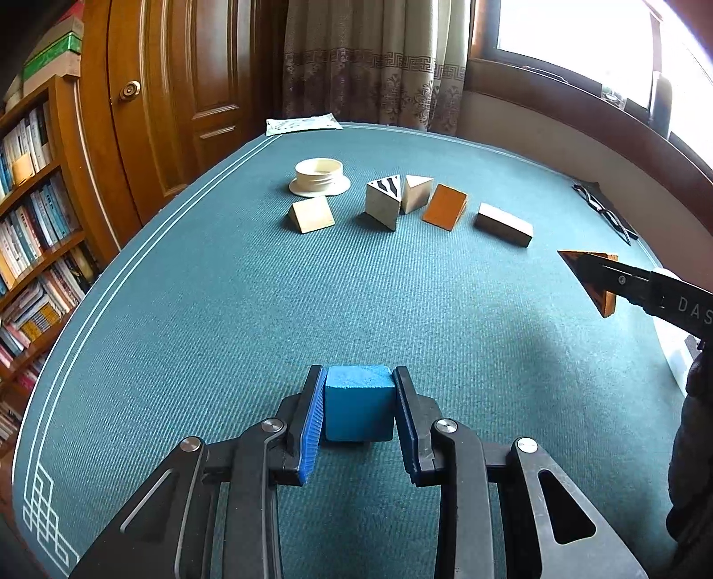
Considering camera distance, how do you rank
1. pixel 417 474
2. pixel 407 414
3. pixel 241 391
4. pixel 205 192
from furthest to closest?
pixel 205 192 → pixel 241 391 → pixel 407 414 → pixel 417 474

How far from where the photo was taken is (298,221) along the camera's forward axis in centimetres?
21.2

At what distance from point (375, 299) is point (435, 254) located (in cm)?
6.9

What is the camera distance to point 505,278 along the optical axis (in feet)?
0.635

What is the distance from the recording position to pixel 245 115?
79.2cm

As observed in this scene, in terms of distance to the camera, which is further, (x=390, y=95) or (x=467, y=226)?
(x=390, y=95)

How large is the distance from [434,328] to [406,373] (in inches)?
2.28

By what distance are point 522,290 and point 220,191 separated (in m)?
0.321

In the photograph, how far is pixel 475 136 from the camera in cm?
64.0

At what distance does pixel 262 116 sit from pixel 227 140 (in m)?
0.167

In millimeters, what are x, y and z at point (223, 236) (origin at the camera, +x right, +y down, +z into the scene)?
(-115, -56, 211)

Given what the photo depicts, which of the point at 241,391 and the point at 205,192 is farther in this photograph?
the point at 205,192

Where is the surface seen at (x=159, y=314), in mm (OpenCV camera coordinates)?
(-136, 9, 153)

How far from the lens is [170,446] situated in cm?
10.0

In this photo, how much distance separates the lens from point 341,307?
16.6cm

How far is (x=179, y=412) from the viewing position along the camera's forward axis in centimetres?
11.3

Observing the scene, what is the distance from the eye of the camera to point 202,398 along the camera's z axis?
12.1 cm
